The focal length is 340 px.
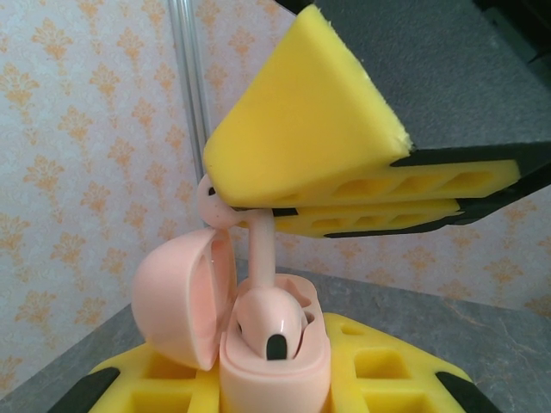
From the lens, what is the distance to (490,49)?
0.196 feet

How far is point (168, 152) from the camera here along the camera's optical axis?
0.717m

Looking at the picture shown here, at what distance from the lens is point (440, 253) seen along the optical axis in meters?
0.643

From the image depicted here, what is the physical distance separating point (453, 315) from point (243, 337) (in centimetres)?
60.4

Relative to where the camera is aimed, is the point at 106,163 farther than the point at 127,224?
No

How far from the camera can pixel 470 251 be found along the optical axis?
0.616m

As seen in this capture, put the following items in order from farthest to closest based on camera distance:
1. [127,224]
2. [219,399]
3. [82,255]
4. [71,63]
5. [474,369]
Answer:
[127,224] → [82,255] → [71,63] → [474,369] → [219,399]

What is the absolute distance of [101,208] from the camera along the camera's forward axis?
588mm

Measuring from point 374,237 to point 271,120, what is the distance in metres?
0.666

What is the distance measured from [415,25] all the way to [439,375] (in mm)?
63

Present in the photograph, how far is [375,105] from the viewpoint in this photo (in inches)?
2.19

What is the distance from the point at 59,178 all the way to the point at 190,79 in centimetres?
33.8

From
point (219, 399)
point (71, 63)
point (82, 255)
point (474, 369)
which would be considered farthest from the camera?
point (82, 255)

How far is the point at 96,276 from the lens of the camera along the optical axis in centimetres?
59.1

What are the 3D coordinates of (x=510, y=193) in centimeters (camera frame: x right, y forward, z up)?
(6.1, 8.5, 0.4)

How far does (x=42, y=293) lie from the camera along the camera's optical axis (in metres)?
0.510

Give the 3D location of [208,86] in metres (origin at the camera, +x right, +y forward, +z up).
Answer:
(-0.136, 0.735, 0.263)

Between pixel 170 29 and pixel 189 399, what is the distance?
767 mm

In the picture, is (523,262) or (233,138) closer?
(233,138)

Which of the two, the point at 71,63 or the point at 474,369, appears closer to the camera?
the point at 474,369

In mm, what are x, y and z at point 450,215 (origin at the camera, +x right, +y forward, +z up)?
(49, 93, -2)

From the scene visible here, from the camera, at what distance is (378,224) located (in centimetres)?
9.4

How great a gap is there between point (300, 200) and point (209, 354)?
0.033 metres
